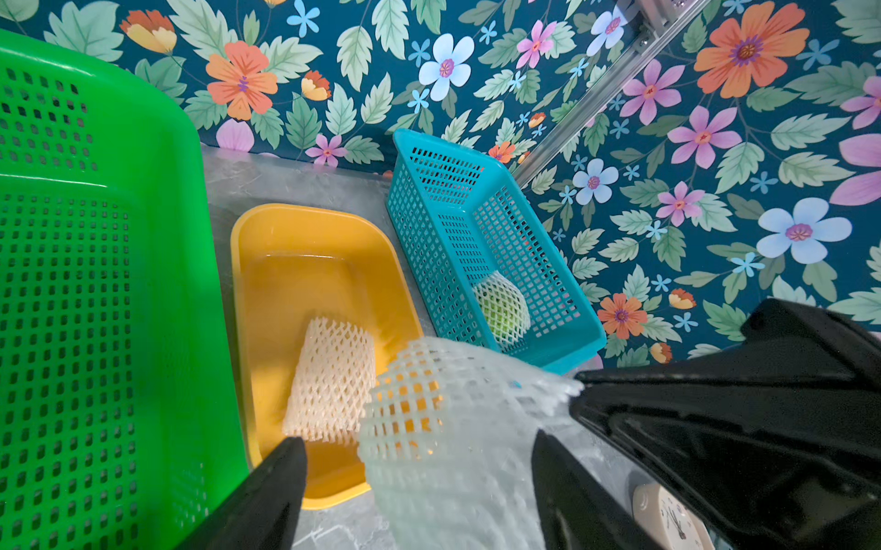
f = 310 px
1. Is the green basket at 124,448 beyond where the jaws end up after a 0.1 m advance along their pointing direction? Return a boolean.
false
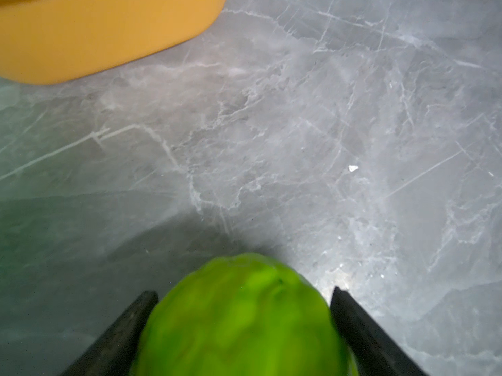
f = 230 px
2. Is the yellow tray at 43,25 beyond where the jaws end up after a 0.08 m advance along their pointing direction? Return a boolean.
false
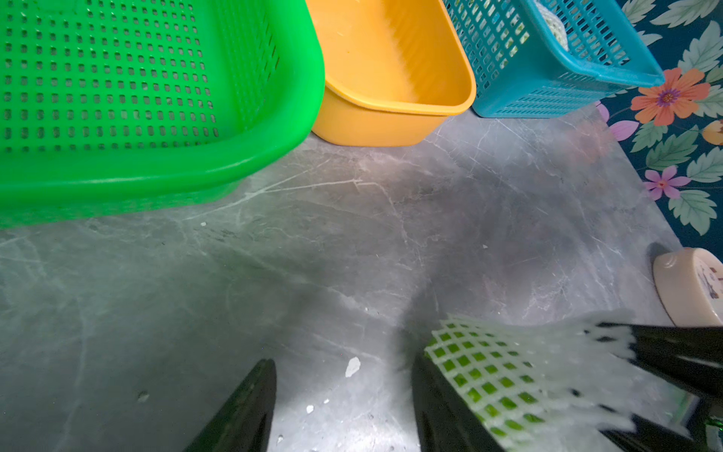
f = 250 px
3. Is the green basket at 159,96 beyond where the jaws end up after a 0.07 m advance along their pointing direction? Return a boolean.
true
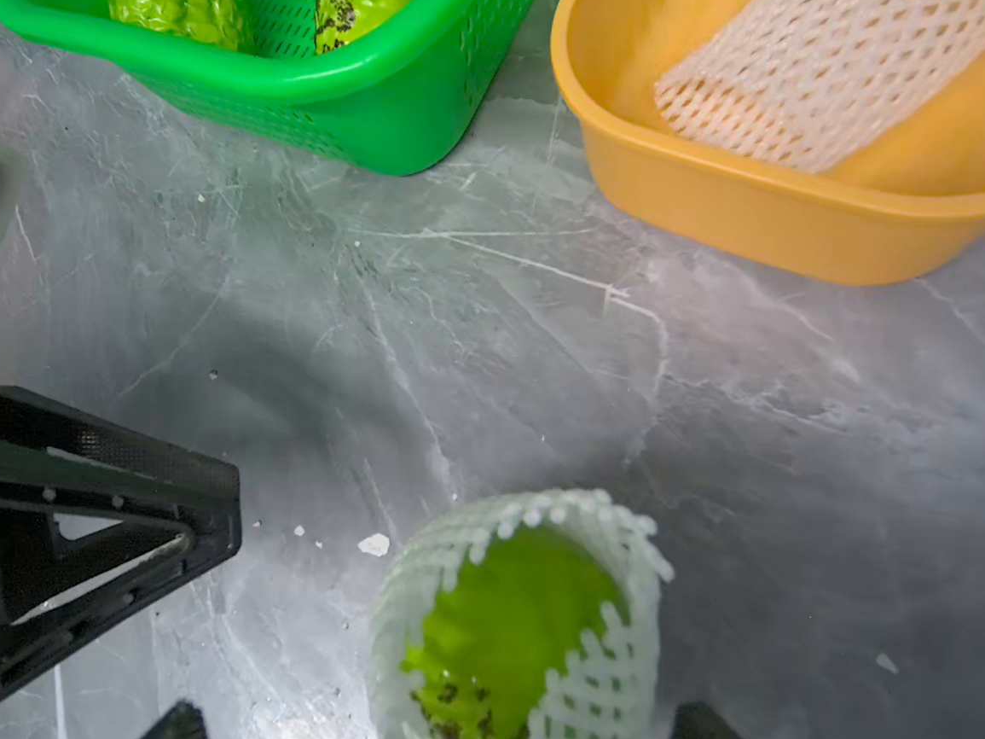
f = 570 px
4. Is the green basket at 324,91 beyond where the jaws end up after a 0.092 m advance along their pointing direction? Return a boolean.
true
